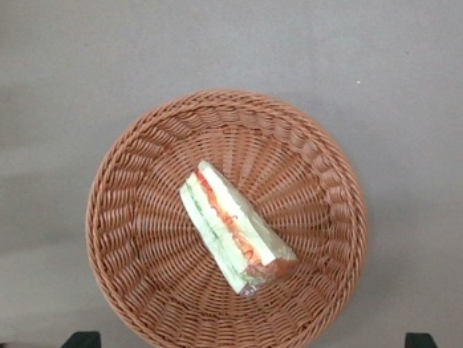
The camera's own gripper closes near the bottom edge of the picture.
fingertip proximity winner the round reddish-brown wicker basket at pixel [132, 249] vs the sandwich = The sandwich
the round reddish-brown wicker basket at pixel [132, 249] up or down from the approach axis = Down
